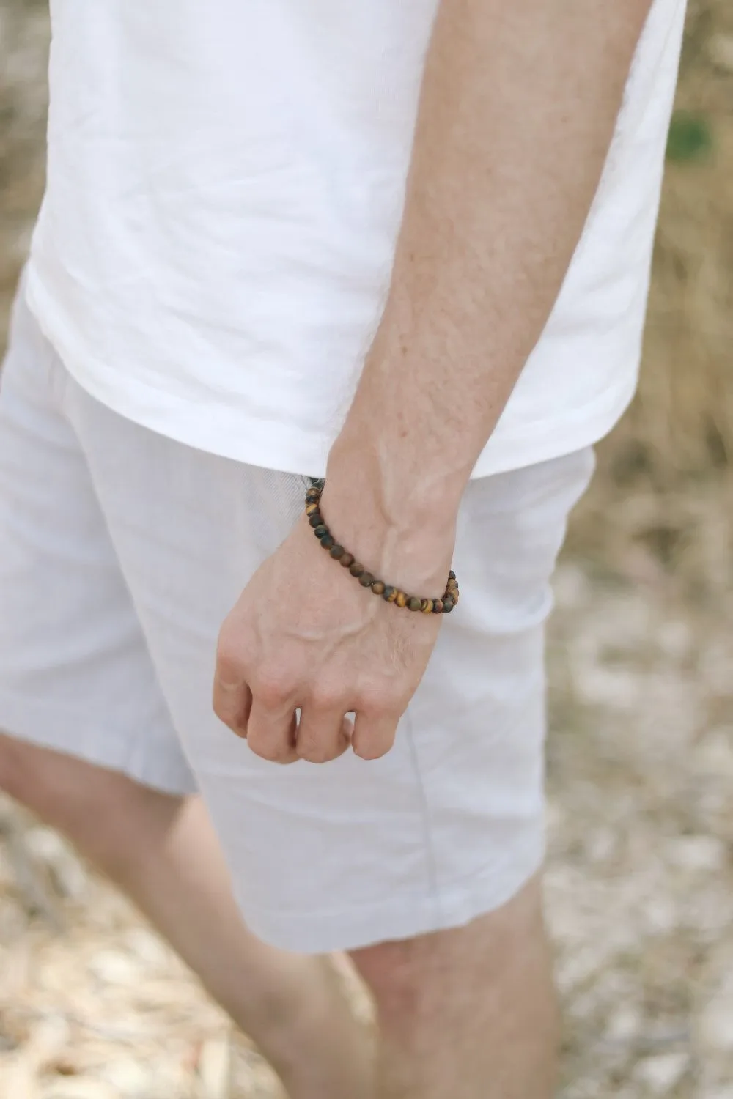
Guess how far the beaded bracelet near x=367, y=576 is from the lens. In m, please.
0.808 meters
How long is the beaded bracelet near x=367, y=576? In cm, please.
7.2 centimeters
